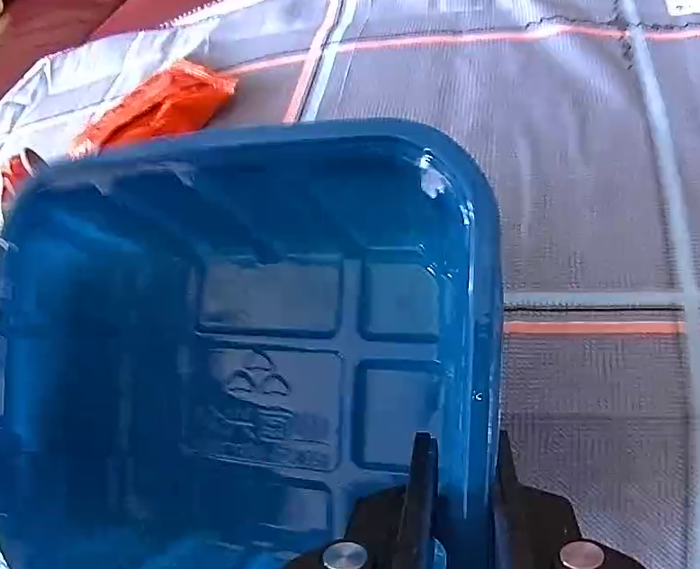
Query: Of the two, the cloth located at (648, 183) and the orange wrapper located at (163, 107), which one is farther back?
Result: The orange wrapper lies farther out.
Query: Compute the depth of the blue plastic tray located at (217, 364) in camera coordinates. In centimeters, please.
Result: 17.7 cm, roughly.
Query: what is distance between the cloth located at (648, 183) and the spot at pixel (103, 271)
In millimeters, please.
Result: 204 mm or so.
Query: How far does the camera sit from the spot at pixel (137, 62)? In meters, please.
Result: That's 0.363 m.
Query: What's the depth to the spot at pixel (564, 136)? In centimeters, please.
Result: It's 21.2 cm away.
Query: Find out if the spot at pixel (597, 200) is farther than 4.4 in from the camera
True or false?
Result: True.
